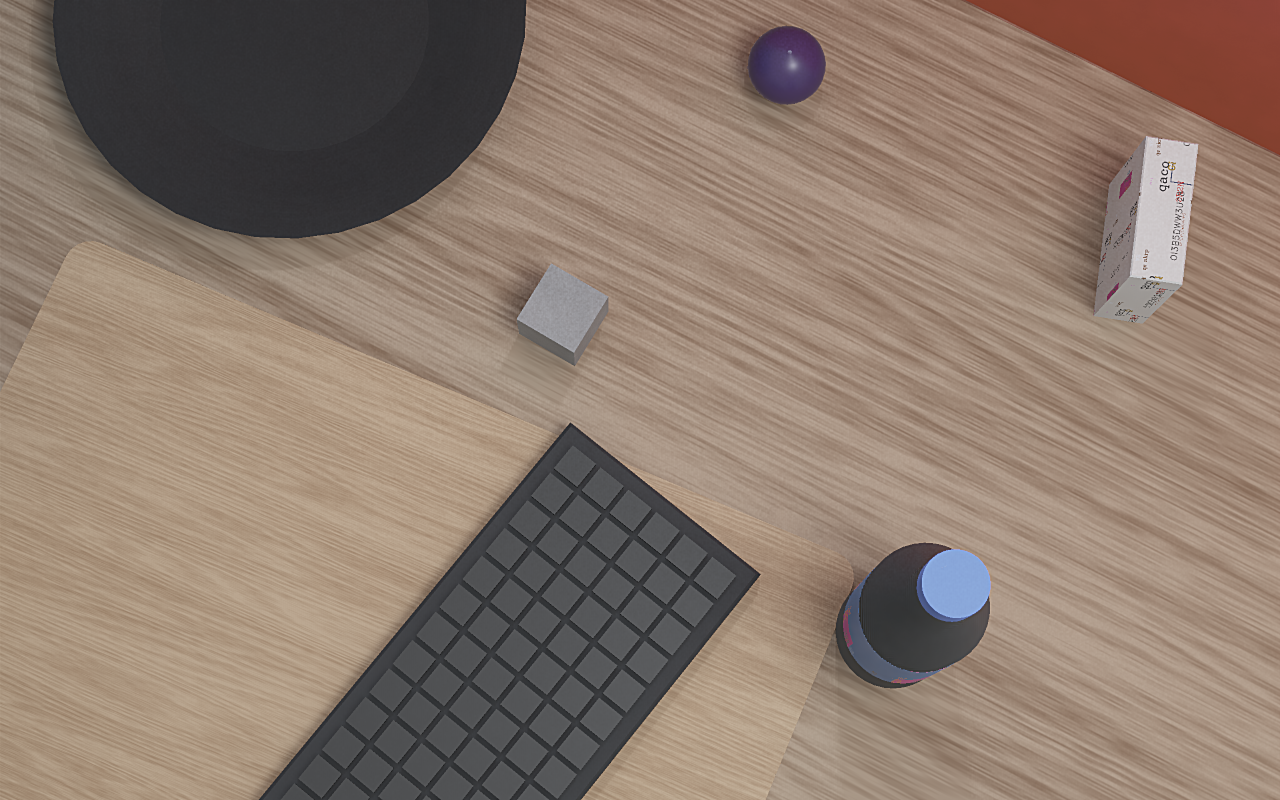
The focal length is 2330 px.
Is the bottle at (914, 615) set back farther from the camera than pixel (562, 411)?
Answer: Nope.
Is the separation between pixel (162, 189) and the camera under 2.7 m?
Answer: Yep.
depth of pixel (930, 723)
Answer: ~1.23 m.
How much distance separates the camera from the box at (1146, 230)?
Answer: ~1.19 m.
